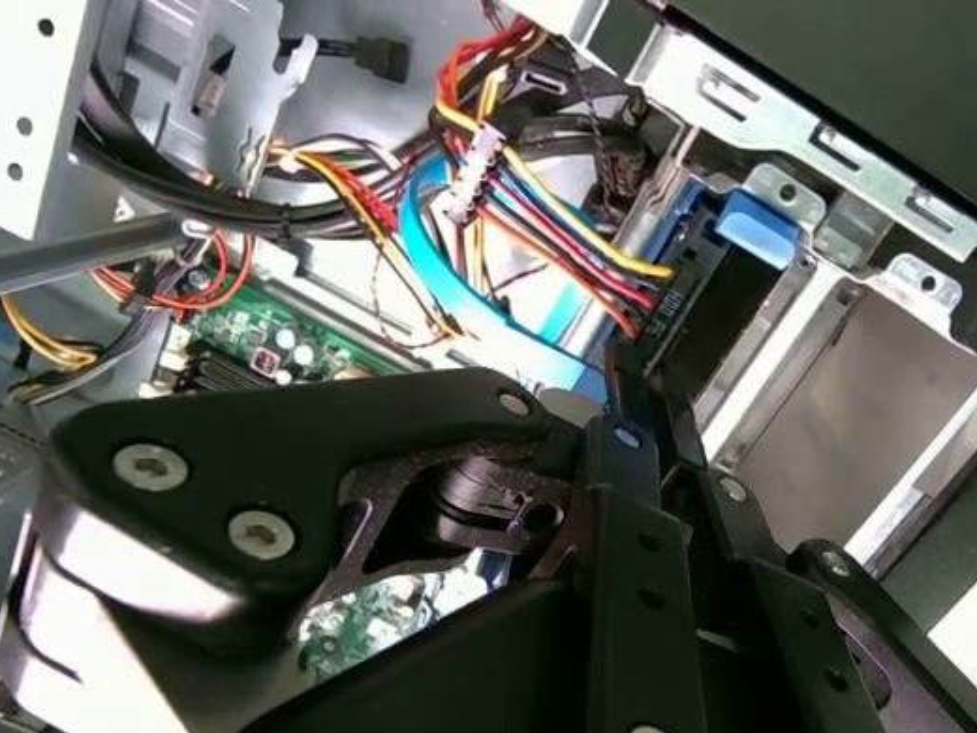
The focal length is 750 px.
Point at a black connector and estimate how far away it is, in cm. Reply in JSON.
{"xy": [378, 55], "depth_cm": 27.9}
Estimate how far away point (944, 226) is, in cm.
14.1
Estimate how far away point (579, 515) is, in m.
0.101
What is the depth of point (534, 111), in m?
0.227
